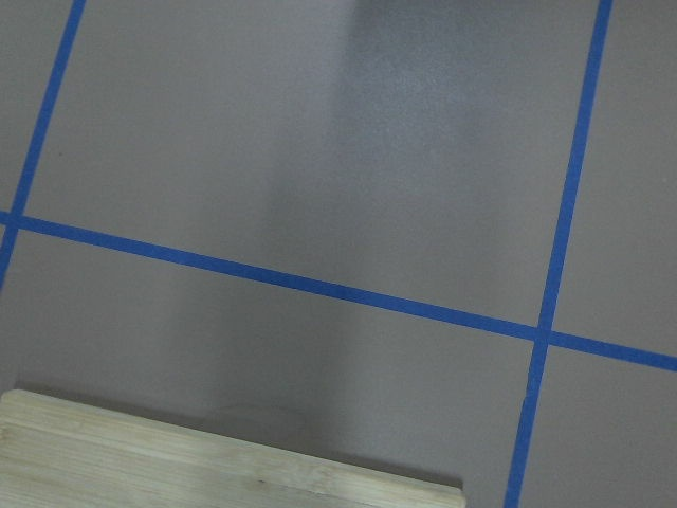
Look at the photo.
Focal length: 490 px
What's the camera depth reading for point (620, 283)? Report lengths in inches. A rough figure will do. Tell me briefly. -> Somewhere near 14 inches.
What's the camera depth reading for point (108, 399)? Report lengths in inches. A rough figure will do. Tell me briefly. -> Somewhere near 14 inches.
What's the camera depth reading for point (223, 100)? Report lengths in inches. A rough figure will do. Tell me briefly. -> Somewhere near 15 inches.
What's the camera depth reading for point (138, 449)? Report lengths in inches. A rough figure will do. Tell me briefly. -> Somewhere near 13 inches.
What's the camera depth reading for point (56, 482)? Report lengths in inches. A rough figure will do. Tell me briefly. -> Somewhere near 13 inches.
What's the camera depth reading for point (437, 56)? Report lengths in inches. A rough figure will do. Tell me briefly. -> Somewhere near 14 inches.
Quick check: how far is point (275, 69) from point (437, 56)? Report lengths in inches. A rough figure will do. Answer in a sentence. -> It comes to 5 inches.
